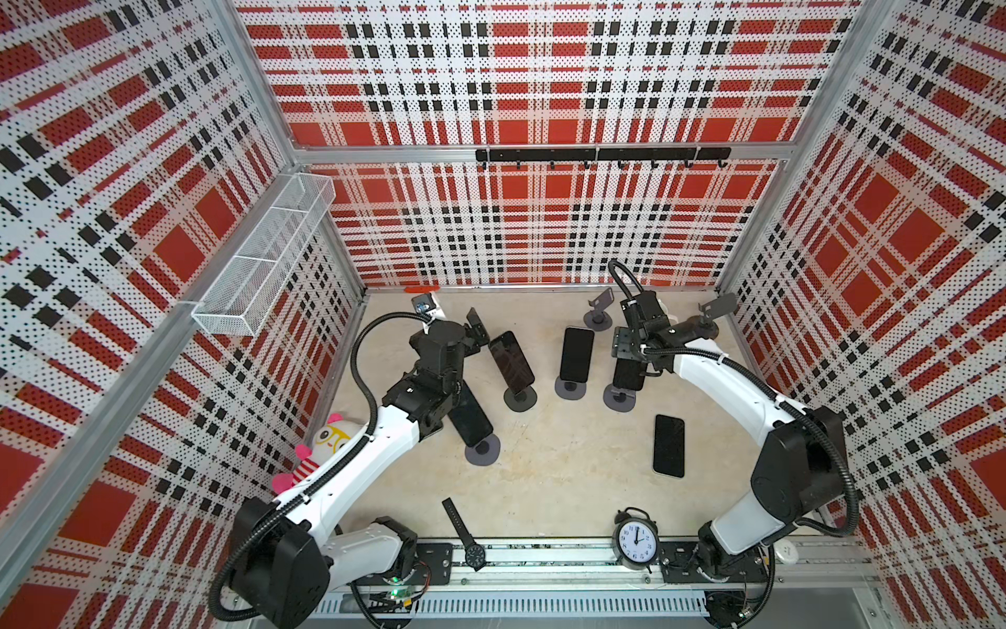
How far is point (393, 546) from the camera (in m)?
0.62
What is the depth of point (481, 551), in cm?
76.1
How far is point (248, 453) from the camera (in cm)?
78.2
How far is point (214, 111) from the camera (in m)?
0.70
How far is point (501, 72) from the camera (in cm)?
79.4
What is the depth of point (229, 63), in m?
0.74
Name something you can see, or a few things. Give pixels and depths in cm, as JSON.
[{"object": "green phone", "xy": [578, 342], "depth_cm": 90.9}, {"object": "purple phone stand", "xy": [597, 320], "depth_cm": 114.3}, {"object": "black alarm clock", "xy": [635, 538], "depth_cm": 75.3}, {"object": "black wrist watch", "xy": [475, 554], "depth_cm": 75.6}, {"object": "aluminium base rail", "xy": [446, 578], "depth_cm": 73.0}, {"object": "black hook rail", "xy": [687, 154], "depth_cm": 89.9}]
